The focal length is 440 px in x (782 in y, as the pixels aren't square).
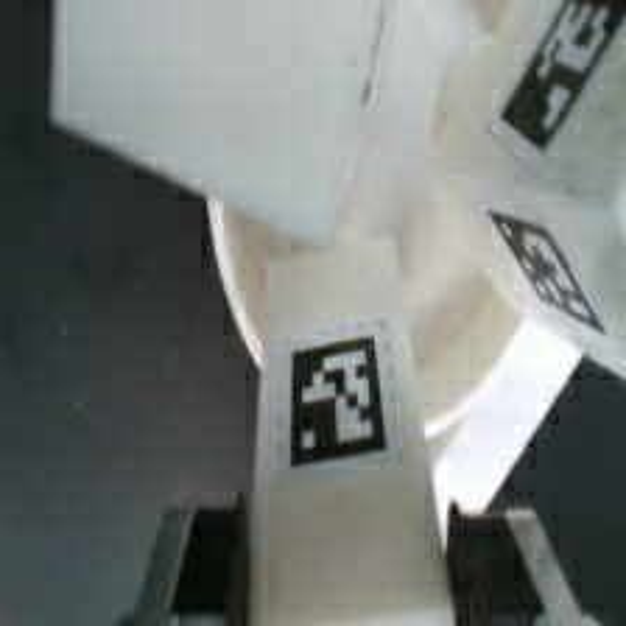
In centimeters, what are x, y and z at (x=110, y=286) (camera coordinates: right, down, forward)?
(-7.2, -0.4, 15.3)

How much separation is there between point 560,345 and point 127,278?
143 millimetres

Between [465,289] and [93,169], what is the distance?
128 mm

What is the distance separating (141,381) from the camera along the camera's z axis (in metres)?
0.16

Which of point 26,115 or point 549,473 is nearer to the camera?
point 26,115

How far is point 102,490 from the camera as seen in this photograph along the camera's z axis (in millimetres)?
168

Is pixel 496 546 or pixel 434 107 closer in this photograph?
pixel 496 546

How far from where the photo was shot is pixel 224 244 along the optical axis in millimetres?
139

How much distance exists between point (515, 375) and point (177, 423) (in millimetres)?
119

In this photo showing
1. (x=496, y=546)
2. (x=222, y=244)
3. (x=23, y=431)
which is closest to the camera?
(x=496, y=546)

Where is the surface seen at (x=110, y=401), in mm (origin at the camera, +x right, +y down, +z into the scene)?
(-76, 19, 162)

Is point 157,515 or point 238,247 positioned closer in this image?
point 238,247

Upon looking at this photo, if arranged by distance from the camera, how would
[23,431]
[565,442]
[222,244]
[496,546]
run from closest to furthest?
[496,546] < [222,244] < [23,431] < [565,442]

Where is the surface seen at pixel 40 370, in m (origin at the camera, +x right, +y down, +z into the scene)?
(-0.098, 0.012, 0.157)

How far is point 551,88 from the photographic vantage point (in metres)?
0.09

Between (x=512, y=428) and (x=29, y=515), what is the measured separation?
175mm

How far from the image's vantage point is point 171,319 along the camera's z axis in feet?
0.52

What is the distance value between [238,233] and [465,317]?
81 millimetres

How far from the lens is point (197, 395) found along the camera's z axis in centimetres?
16.4

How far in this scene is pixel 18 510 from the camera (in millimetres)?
167

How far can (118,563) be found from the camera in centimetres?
17.5

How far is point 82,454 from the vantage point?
165 millimetres

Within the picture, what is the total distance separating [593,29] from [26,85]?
0.508 feet
